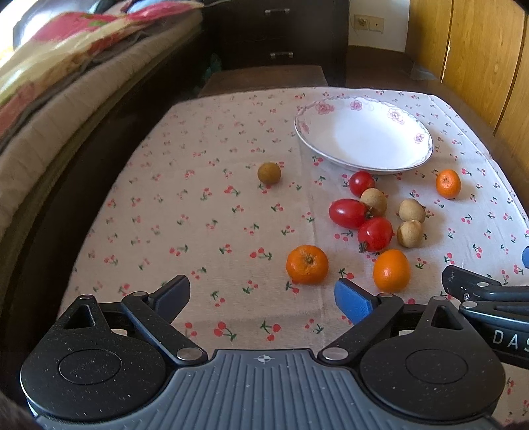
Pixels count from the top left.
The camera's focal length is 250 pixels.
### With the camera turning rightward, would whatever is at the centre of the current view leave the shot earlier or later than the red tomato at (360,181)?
Earlier

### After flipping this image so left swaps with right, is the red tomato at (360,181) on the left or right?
Left

